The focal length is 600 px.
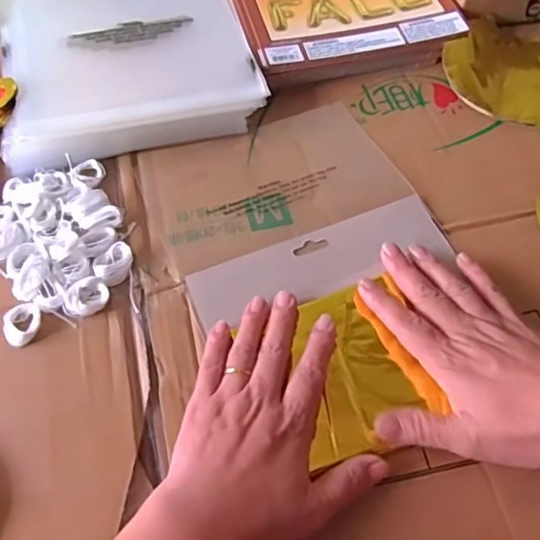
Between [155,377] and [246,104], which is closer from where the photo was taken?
[155,377]

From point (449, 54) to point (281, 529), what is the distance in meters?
0.427

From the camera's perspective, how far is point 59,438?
38.5 cm

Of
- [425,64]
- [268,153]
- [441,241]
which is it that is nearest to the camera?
[441,241]

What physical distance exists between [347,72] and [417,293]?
0.238 m

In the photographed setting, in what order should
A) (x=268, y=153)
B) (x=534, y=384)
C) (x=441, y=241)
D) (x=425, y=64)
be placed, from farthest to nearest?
(x=425, y=64), (x=268, y=153), (x=441, y=241), (x=534, y=384)

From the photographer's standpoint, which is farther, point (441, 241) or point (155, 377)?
point (441, 241)

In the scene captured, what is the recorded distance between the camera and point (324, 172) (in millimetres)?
498

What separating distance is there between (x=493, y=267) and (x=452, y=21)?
0.835 ft

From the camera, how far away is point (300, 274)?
0.445 m

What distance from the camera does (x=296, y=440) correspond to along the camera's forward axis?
1.183 feet

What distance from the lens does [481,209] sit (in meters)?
0.480

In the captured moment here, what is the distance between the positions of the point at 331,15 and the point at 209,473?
43.7 cm

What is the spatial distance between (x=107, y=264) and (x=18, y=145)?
12.9 cm

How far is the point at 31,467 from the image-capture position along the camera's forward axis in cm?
37.5

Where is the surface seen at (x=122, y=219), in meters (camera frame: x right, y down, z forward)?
(-0.116, -0.040, 0.466)

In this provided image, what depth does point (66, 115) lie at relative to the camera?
487mm

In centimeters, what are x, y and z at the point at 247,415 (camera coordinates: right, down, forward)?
(-1.4, 8.6, 36.3)

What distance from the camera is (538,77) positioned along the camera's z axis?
1.822ft

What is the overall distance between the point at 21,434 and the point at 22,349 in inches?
2.27

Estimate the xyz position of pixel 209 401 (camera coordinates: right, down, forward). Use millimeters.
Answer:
(-38, 81, 375)

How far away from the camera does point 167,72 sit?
0.523m
